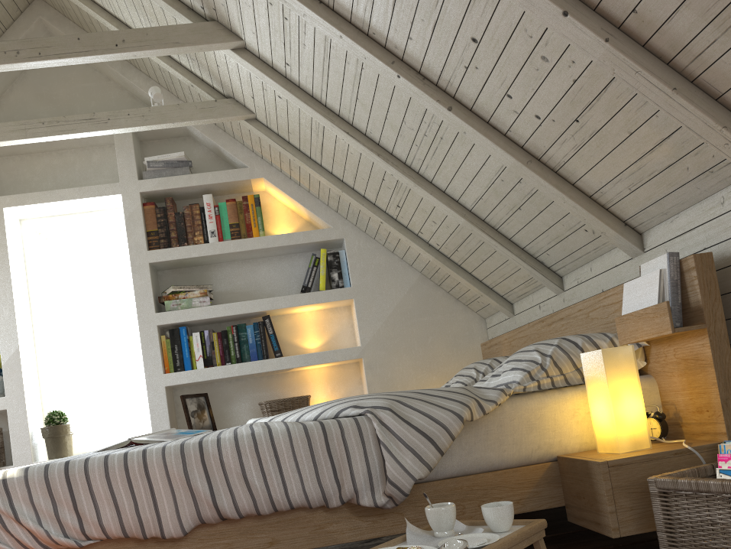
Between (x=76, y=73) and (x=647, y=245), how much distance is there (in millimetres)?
3288

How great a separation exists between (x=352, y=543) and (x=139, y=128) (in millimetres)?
2070

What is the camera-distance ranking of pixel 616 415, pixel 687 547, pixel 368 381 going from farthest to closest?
1. pixel 368 381
2. pixel 616 415
3. pixel 687 547

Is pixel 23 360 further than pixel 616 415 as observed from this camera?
Yes

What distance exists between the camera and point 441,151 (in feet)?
7.74

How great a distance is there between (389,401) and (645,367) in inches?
28.6

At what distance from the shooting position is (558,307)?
104 inches

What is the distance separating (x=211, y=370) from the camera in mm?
3449

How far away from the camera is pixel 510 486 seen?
5.56 feet

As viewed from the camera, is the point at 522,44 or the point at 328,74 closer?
the point at 522,44

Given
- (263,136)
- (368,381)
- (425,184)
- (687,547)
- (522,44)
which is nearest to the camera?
(687,547)

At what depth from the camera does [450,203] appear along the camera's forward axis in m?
2.61

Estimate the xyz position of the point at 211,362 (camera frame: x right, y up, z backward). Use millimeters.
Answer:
(-812, -463, -3496)

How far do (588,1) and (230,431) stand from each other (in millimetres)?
1312

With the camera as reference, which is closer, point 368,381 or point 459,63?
point 459,63

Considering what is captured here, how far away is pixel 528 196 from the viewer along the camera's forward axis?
7.34 ft

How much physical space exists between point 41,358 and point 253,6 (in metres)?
2.28

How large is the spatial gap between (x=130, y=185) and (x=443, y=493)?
2.63m

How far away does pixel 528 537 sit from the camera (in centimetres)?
127

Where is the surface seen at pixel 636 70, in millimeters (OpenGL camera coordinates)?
(552, 410, -1444)

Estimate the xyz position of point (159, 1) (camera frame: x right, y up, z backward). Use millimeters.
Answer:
(-784, 1023, -2698)

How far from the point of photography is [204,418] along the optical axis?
3405 mm

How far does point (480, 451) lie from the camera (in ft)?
5.57
